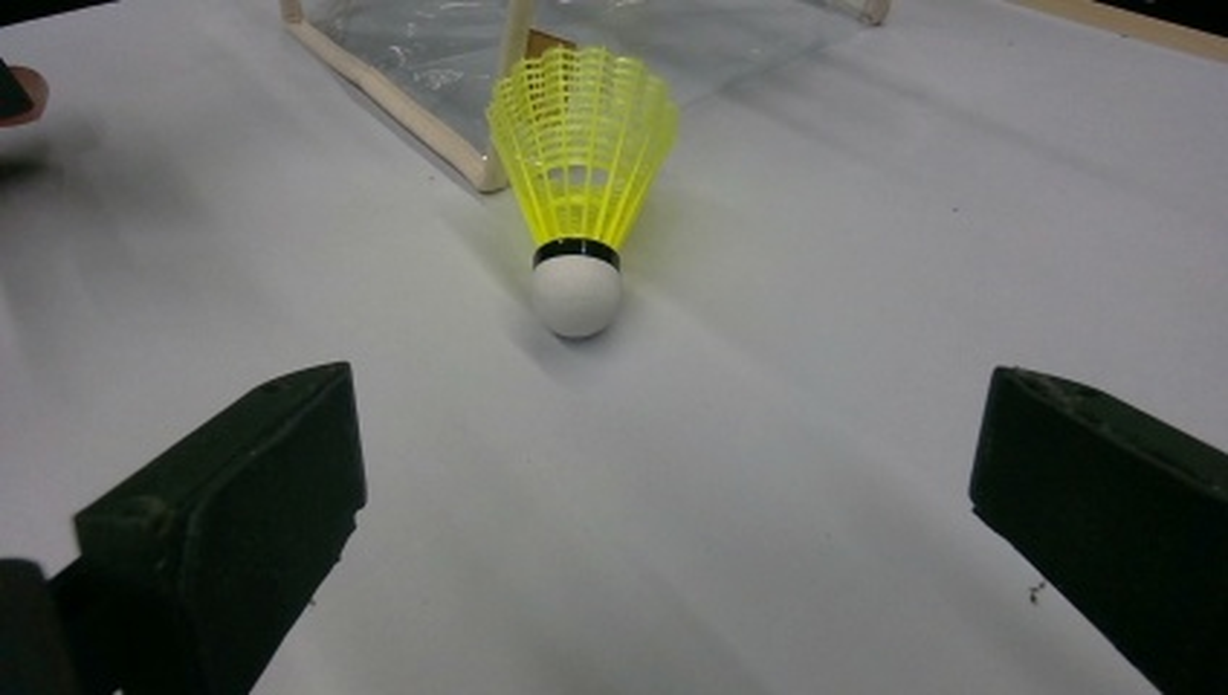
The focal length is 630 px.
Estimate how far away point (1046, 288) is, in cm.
20.5
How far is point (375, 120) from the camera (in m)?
0.281
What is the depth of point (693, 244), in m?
0.223
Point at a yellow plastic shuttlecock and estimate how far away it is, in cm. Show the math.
Position in the image: (580, 114)
Opposite edges: (533, 267), (606, 50)
Apparent size = sqrt((606 - 533)^2 + (267 - 50)^2) = 229 px
True size ≈ 7.0 cm
Distance from the camera = focal length * true size / apparent size = 630 * 7.0 / 229 = 19.3 cm
